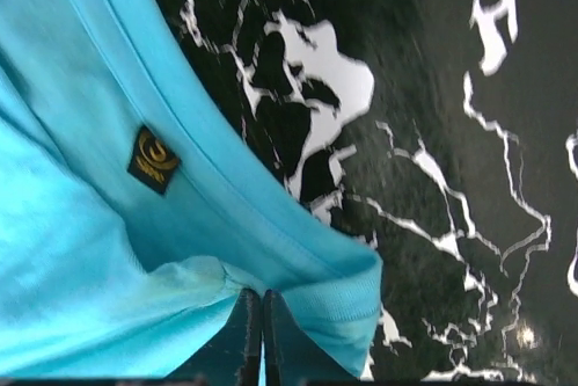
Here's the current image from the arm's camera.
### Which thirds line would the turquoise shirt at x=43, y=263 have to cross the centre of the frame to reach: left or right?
right

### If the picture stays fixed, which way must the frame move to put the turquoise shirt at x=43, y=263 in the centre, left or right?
left

